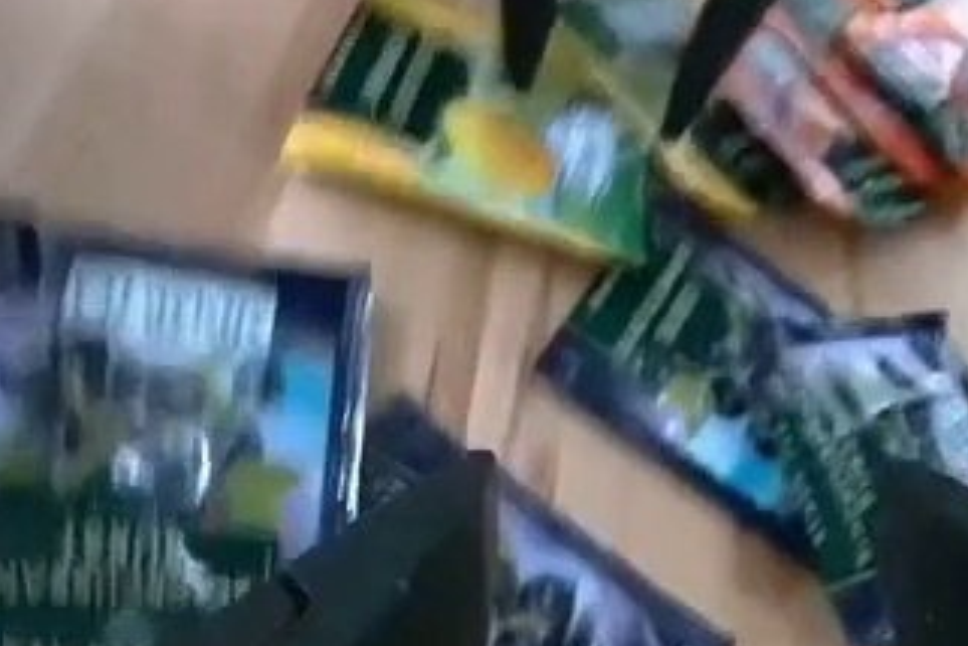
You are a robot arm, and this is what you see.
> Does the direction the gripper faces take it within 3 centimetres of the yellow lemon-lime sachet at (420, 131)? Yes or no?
No.
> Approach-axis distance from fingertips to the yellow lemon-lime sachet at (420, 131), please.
11.6 centimetres.
